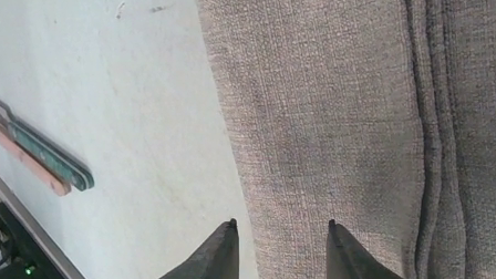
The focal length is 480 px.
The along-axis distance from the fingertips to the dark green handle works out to 0.132 meters.
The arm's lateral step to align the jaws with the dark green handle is 0.154 meters left.
